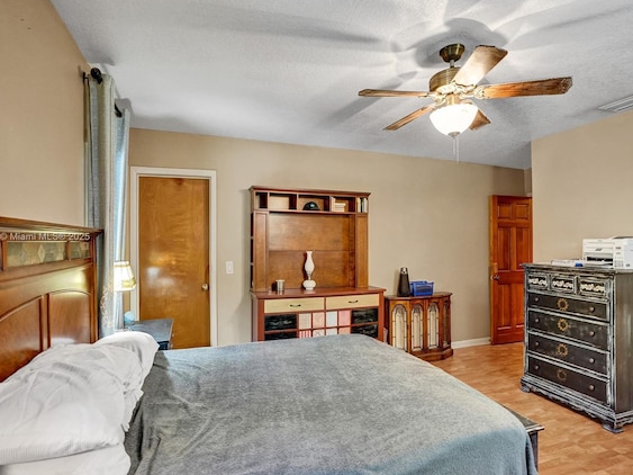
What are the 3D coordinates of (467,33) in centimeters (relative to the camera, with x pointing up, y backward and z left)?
(113, -191, -83)

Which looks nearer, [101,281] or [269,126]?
[101,281]

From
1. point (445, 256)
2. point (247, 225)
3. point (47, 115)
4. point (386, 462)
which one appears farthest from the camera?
point (445, 256)

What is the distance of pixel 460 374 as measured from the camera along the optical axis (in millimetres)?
3763

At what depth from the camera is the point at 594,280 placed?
2.84 metres

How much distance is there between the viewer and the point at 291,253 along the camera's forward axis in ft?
13.0

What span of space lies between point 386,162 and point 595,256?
236 centimetres

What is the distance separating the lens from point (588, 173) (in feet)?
10.9

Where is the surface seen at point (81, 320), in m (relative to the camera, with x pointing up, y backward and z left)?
(-0.44, -1.78, 1.27)

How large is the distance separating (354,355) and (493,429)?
2.93 ft

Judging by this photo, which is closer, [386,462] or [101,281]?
[386,462]

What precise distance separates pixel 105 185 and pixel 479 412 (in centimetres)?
242

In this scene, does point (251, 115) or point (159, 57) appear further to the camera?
point (251, 115)

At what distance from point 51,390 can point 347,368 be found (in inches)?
52.2

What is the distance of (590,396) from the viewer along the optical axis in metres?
2.83

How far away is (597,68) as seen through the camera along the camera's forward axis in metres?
2.28

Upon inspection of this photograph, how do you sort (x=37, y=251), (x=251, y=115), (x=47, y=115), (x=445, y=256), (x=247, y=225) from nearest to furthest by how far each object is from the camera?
(x=37, y=251), (x=47, y=115), (x=251, y=115), (x=247, y=225), (x=445, y=256)

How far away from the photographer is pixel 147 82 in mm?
2458

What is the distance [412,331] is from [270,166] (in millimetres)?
2644

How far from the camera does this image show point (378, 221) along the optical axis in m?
4.39

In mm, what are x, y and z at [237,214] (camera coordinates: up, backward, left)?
(257, -3742, 881)

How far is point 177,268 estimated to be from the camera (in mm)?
3579

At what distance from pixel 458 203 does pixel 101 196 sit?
14.1 feet
